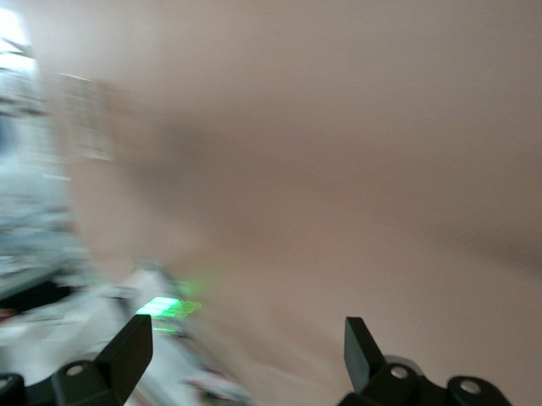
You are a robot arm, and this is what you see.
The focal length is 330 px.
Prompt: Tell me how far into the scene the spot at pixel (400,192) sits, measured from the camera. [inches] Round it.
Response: About 18 inches.

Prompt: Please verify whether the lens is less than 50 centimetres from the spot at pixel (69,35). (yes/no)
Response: No.

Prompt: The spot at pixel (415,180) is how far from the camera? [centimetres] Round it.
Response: About 43 centimetres.

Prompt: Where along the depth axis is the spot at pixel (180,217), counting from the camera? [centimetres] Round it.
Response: About 82 centimetres.

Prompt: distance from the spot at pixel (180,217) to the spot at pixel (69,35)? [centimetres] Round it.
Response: About 59 centimetres.

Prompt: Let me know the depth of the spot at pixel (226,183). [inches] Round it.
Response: About 26 inches.

